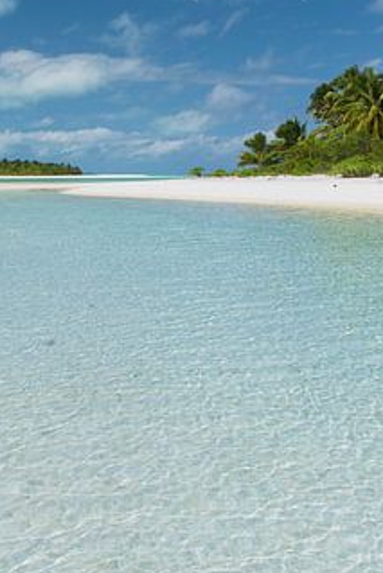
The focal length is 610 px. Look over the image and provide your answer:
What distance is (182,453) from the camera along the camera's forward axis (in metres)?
3.86

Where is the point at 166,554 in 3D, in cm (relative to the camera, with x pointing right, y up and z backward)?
(-11, -125, -292)

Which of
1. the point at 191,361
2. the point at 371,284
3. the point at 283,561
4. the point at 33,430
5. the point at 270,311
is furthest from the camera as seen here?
the point at 371,284

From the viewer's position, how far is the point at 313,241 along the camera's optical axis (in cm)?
1313

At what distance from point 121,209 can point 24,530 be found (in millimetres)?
22374

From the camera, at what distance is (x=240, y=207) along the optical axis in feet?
77.3

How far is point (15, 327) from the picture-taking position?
6.77 m

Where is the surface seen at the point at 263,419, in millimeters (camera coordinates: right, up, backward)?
(512, -932, -4290)

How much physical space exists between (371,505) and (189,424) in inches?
57.1

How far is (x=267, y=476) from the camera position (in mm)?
3529

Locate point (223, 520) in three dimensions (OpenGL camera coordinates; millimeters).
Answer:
(172, -1190, -3155)

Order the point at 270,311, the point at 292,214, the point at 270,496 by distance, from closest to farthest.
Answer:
the point at 270,496 < the point at 270,311 < the point at 292,214

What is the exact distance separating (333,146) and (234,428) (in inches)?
1565

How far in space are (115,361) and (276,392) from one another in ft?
5.16

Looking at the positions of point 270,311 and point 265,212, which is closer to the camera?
point 270,311

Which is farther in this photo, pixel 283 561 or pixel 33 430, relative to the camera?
pixel 33 430

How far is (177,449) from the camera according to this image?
3.91m

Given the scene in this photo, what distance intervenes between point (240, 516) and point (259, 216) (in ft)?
55.1

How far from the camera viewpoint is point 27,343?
6.17 m

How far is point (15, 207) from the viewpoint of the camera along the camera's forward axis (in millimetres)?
27681

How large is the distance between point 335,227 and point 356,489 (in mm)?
13010

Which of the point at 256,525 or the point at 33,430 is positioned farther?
the point at 33,430

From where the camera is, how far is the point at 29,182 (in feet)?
239
